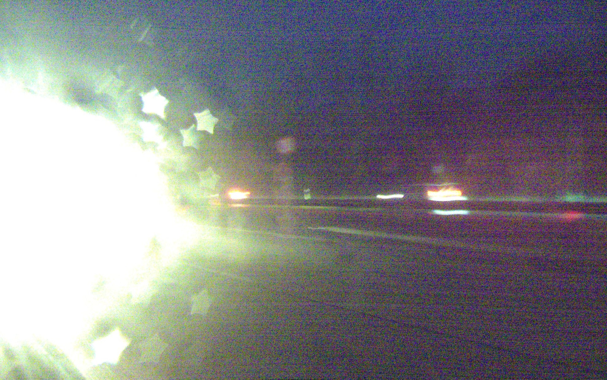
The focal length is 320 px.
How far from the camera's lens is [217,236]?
35.8 ft

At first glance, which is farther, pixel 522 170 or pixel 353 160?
pixel 353 160

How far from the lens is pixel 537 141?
70.9 ft

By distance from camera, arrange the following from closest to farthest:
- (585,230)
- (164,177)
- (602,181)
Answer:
(585,230) → (602,181) → (164,177)

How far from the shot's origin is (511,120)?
90.4ft

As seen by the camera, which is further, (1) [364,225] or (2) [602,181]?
(2) [602,181]

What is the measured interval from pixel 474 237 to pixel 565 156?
59.7 feet

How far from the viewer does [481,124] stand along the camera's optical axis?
95.4 ft

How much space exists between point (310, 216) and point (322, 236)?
39.4 inches

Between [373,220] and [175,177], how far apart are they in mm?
54882

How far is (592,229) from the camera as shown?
634 cm

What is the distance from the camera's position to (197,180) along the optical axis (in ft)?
163

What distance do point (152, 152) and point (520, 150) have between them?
64.3m

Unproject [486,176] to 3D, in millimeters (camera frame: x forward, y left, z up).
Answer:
(23031, -13693, 881)

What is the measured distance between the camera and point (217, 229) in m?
13.2

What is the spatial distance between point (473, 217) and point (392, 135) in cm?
2671

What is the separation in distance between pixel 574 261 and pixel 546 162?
62.2 ft

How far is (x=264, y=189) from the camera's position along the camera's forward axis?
1493 inches

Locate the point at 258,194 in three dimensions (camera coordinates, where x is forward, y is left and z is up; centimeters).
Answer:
(3686, 470, -59)

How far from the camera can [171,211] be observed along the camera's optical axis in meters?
17.6

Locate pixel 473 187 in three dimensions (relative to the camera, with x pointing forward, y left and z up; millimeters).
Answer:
(15928, -8839, 78)

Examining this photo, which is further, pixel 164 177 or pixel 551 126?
pixel 164 177

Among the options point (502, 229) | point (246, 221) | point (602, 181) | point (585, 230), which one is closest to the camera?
point (585, 230)
